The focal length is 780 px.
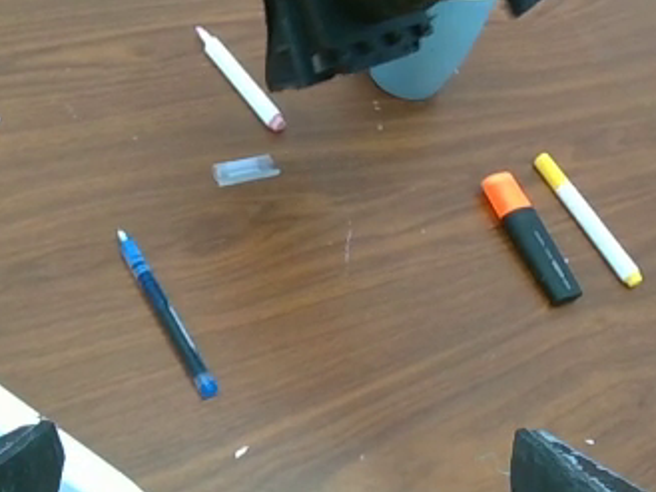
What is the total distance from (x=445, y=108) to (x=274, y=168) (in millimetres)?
161

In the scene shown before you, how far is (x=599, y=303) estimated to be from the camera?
0.534 metres

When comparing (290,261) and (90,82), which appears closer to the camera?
(290,261)

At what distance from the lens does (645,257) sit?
1.878 ft

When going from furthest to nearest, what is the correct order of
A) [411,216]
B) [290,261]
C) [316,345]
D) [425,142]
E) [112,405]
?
[425,142]
[411,216]
[290,261]
[316,345]
[112,405]

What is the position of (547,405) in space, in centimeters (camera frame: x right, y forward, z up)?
(13.5, 47.3, -9.8)

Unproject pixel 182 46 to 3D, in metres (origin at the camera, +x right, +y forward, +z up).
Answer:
(-0.108, 0.592, 0.147)

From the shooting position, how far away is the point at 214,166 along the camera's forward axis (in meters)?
0.528

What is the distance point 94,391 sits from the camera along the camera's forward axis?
411 mm

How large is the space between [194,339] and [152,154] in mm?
144

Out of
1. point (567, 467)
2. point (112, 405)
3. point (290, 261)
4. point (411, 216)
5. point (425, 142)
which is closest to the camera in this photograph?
point (567, 467)

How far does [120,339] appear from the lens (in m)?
0.433

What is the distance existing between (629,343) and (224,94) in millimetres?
331

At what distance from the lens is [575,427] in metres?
0.467

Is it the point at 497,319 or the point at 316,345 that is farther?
the point at 497,319

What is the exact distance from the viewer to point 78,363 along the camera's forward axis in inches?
16.49

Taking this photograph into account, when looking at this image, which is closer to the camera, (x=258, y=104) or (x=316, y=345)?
(x=316, y=345)

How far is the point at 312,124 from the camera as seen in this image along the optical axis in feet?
1.882

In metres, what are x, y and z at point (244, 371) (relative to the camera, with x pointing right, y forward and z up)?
(-0.048, 0.439, -0.072)

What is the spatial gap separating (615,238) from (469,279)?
134 millimetres

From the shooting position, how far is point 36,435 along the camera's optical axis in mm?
133

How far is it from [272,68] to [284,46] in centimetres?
2.6

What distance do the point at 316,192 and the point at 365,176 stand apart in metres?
0.042
